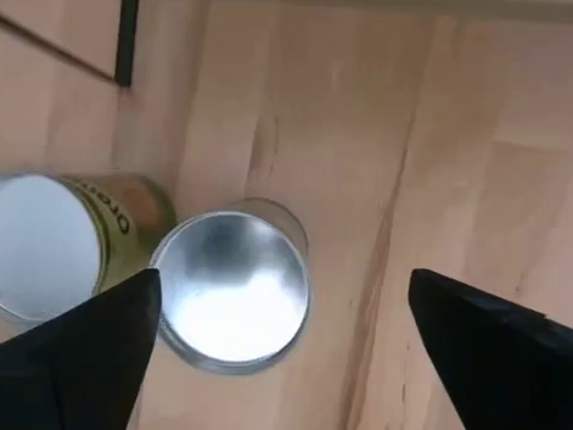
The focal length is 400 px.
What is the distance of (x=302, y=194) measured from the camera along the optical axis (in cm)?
24.5

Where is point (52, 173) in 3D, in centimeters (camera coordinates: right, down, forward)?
(-15.6, -2.8, 25.1)

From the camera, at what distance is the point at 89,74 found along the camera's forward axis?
0.24m

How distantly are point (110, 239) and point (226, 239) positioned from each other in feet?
0.18

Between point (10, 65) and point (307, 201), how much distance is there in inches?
8.46

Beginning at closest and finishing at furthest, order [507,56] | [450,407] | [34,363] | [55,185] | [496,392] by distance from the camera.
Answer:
1. [34,363]
2. [496,392]
3. [55,185]
4. [507,56]
5. [450,407]

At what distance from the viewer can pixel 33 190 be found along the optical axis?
0.515 ft

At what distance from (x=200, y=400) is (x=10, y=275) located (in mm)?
152

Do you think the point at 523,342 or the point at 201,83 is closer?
the point at 523,342

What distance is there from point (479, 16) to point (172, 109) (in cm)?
18.7

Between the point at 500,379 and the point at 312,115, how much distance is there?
0.618 feet

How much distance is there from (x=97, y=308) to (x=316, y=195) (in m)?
0.18

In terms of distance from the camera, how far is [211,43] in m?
0.24

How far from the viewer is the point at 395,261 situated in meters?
0.25

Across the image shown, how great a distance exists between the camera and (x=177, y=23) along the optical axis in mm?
239

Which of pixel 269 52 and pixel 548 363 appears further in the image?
pixel 269 52

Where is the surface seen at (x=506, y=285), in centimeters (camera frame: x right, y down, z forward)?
(13.1, 4.2, 24.5)

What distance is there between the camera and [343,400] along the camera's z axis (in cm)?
25.7

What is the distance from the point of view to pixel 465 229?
0.24 m

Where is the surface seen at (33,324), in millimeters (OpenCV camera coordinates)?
(-113, 49, 166)

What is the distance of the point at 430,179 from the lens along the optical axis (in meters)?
0.24

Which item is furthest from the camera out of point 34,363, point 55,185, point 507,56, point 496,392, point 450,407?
point 450,407

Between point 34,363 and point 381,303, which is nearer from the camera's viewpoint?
point 34,363
